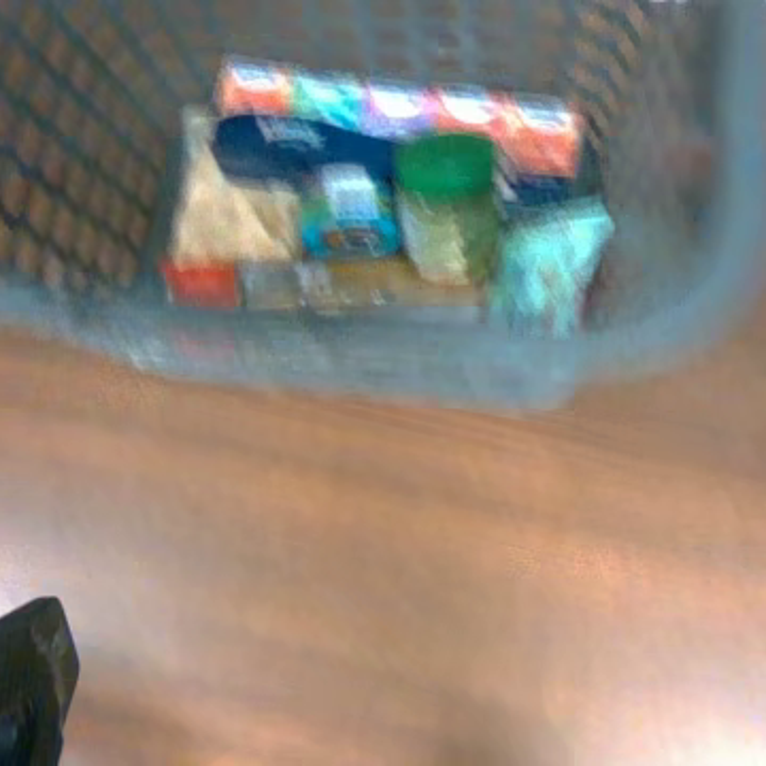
Quick one: lateral offset from the jaws to the green-lidded jar?
6 millimeters to the right
How far is the green-lidded jar in front of your fingers, counting only the gripper's forward direction?
388 millimeters
What's the straight-line gap from fingertip to the pale green packet at (554,243)?
408 millimeters
Using the camera on the wrist, should the hand be nudged up or down to point right at the green-lidded jar?
Up
